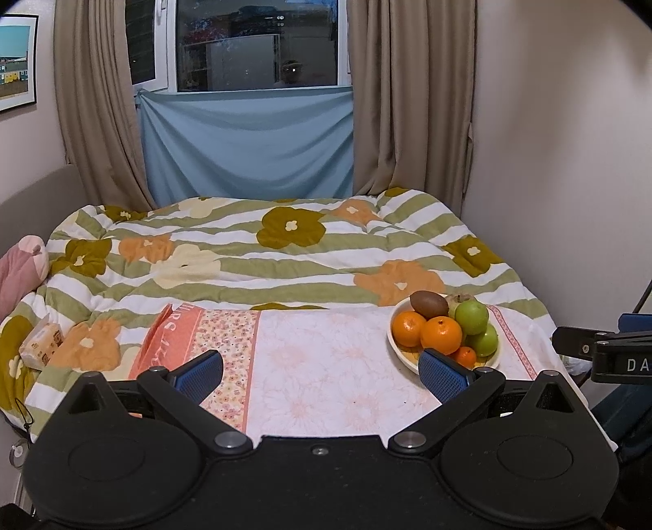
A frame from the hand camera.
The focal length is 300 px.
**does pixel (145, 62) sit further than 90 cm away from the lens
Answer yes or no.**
Yes

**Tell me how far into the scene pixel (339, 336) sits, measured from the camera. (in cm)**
That's 49 cm.

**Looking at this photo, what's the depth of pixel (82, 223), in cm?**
About 100 cm.

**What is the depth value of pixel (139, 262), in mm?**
951 mm, roughly.

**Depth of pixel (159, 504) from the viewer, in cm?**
4 cm, roughly.

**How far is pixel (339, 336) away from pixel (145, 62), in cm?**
Estimated: 167 cm.

